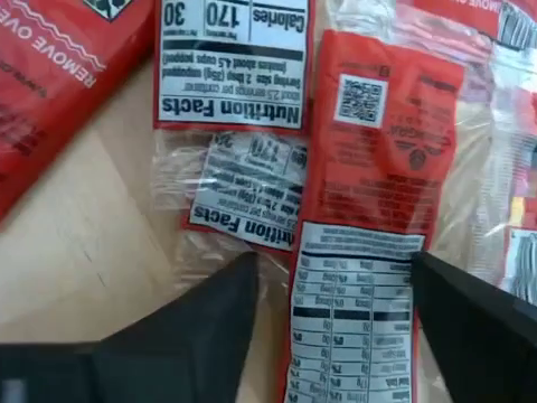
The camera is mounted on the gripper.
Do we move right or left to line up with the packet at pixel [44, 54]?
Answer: left
